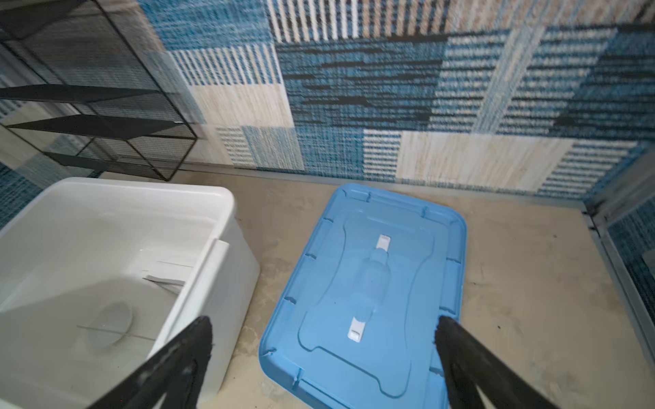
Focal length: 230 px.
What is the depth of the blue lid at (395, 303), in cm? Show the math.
Actual span ≈ 26.0 cm
Opposite edges: (284, 289), (459, 312)
Span in the image = sqrt((459 - 284)^2 + (312 - 289)^2) = 177 px
Depth = focal length * actual span / span in the image = 230 * 26.0 / 177 = 33.8 cm
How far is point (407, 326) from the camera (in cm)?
32.4
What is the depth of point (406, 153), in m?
0.449
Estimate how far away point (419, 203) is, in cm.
43.0
